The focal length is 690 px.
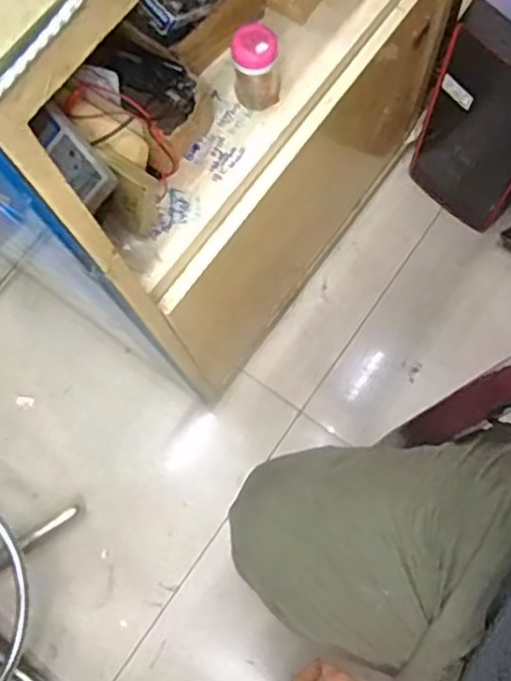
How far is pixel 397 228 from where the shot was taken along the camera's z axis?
127.1 cm

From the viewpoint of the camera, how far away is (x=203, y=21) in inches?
25.86

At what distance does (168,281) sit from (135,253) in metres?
0.041

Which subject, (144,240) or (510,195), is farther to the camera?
(510,195)

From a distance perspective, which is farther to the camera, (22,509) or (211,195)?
(22,509)

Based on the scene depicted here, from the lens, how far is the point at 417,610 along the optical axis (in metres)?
0.519

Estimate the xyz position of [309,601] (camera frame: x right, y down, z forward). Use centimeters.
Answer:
(4.6, 21.5, 57.5)

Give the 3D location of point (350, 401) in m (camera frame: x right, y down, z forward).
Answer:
(0.163, 0.102, 1.158)

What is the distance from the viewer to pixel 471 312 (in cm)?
122.6

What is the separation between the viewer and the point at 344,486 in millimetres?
554

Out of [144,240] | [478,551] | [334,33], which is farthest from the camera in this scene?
[334,33]

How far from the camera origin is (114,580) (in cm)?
110.8

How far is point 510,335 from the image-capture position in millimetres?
1208

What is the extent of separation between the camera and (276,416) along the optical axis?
1.187 meters

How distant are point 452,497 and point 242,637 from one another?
683 millimetres

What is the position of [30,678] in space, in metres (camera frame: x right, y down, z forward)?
(-0.332, 0.501, 1.053)

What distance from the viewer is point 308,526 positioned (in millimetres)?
551

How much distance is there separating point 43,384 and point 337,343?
1.673 feet

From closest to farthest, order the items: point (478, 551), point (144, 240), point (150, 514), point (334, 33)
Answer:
point (478, 551) < point (144, 240) < point (334, 33) < point (150, 514)

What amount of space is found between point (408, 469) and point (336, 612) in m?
0.132

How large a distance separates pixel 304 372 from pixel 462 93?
50.7 centimetres

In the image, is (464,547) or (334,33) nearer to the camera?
(464,547)

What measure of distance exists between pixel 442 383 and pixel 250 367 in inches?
13.24
